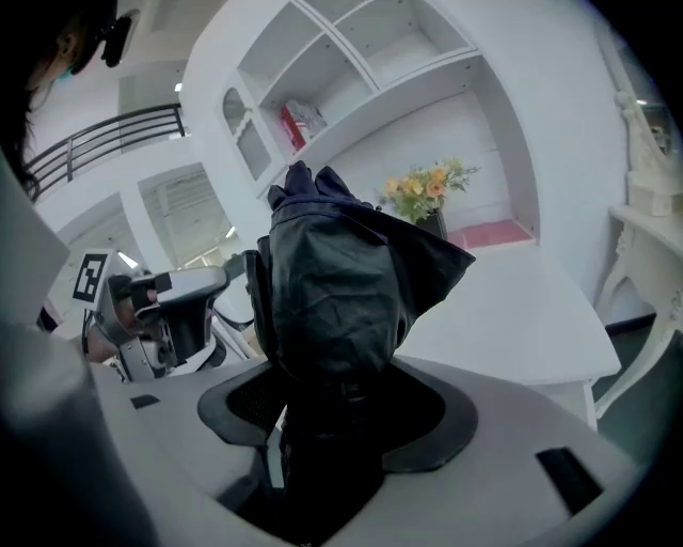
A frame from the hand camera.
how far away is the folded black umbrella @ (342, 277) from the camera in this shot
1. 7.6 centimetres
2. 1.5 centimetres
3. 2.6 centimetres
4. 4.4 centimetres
1
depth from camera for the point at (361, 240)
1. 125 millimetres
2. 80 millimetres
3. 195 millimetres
2
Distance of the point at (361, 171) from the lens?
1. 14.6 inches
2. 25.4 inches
2
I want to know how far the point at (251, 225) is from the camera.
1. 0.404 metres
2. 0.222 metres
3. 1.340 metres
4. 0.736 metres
3
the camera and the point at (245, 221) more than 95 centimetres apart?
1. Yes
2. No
1
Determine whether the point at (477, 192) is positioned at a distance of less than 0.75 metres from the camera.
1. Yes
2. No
1
